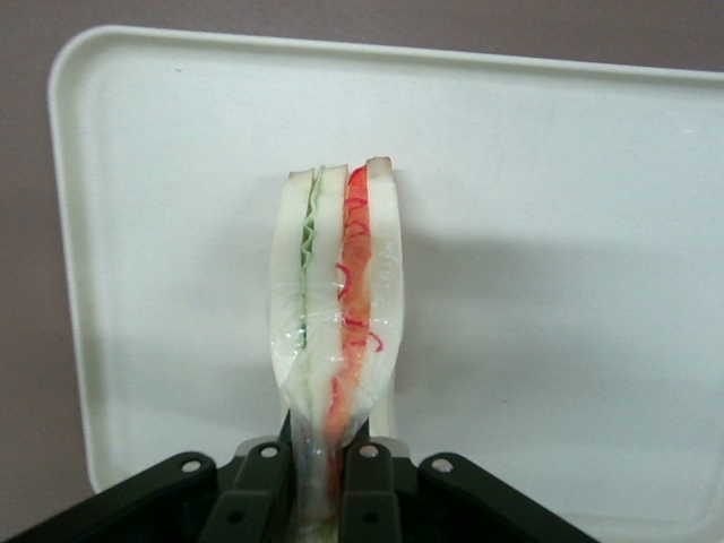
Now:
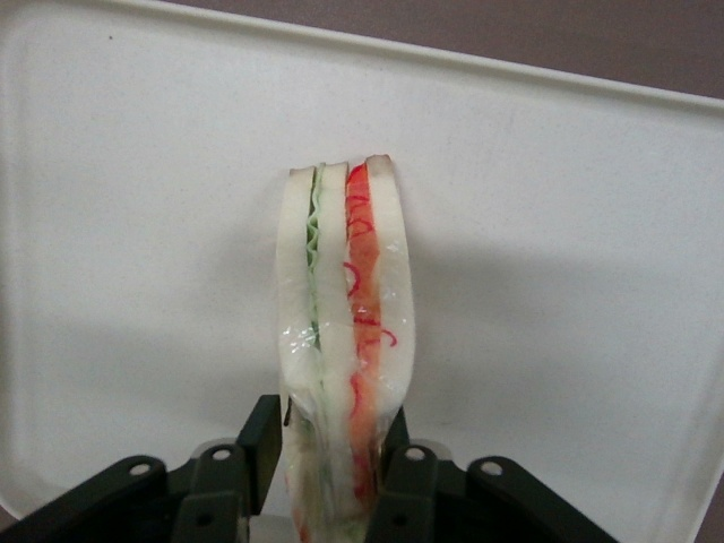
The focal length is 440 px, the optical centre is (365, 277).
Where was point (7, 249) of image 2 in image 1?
[95, 270]
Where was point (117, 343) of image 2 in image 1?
[196, 348]
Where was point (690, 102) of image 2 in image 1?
[723, 78]
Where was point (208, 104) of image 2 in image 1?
[269, 122]
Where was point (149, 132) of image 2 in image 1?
[217, 153]
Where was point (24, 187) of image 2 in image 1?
[107, 212]
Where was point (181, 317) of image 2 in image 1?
[254, 320]
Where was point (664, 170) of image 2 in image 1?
[700, 145]
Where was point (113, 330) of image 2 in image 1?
[192, 337]
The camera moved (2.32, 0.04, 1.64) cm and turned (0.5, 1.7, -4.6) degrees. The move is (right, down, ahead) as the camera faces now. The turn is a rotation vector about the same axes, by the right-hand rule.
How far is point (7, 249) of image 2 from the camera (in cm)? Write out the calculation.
Match in image 1: (95, 270)
Lens distortion: small
With the camera's turn undone = (95, 270) rotated by (-0.5, -1.7, 4.6) degrees = (78, 251)
Disparity in x = 78 − 7 = 71 px
Pixels from centre = 78 − 365 = -287 px
Depth = (focal length × move right − pixels from centre × move ahead) / disparity = (440 × 2.32 − (-287) × 1.64) / 71 = (1020.8 − (-470.68)) / 71 = 1491.48 / 71 = 21.0 cm
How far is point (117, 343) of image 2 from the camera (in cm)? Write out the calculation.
Match in image 1: (196, 348)
Lens distortion: small
With the camera's turn undone = (196, 348) rotated by (-0.5, -1.7, 4.6) degrees = (175, 338)
Disparity in x = 175 − 117 = 58 px
Pixels from centre = 175 − 365 = -190 px
Depth = (focal length × move right − pixels from centre × move ahead) / disparity = (440 × 2.32 − (-190) × 1.64) / 58 = (1020.8 − (-311.6)) / 58 = 1332.4 / 58 = 23.0 cm
